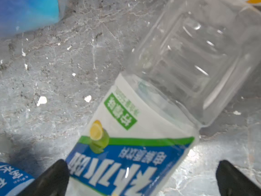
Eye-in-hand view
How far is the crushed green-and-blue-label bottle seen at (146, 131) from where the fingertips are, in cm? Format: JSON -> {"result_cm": 2.4}
